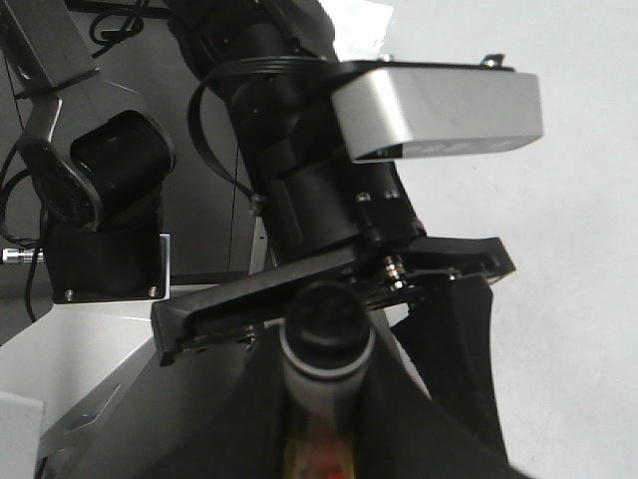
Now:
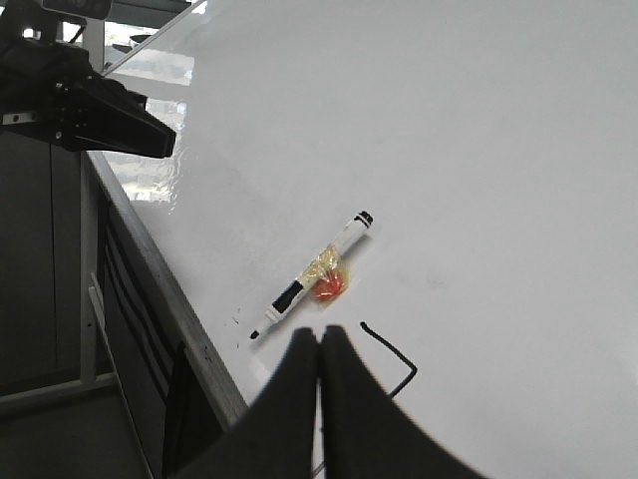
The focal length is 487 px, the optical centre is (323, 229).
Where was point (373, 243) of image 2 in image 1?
out of view
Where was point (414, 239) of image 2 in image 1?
out of view
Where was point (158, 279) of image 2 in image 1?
hidden
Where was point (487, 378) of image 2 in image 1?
out of view
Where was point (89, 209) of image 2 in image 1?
hidden
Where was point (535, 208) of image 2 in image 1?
out of view
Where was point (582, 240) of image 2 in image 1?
out of view
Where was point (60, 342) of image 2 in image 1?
[233, 251]
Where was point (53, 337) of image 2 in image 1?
[228, 245]
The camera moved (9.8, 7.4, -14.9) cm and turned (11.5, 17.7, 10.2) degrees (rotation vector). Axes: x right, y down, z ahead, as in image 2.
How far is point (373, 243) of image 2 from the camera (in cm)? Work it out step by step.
In image 1: out of view, so can't triangulate
Depth by eye ≈ 40.8 cm
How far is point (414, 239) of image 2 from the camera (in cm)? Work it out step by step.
In image 1: out of view, so can't triangulate
Depth by eye ≈ 39.5 cm
